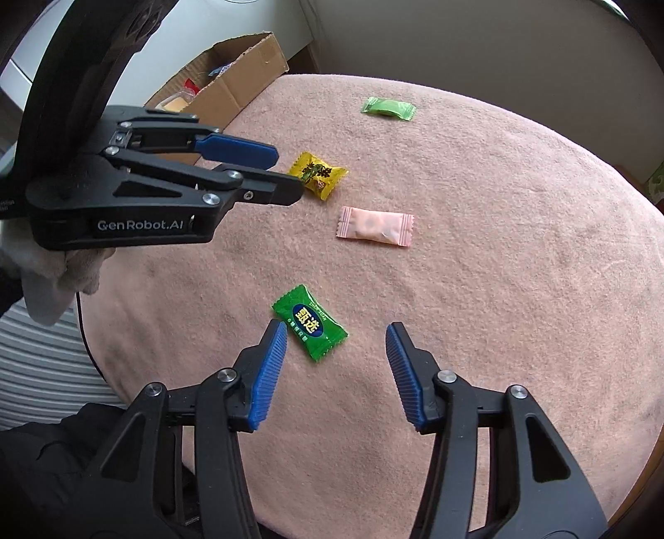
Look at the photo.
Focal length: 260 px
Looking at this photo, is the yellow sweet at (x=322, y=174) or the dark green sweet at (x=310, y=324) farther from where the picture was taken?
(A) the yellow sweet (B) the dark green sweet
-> (A) the yellow sweet
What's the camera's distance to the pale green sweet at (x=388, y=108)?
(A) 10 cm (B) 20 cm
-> (B) 20 cm
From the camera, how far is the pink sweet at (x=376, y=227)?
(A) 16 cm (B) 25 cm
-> (A) 16 cm
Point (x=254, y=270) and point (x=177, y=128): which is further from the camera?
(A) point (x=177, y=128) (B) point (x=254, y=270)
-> (B) point (x=254, y=270)
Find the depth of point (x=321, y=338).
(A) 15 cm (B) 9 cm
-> (A) 15 cm
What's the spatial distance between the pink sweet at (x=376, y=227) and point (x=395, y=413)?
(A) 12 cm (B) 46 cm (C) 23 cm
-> (A) 12 cm
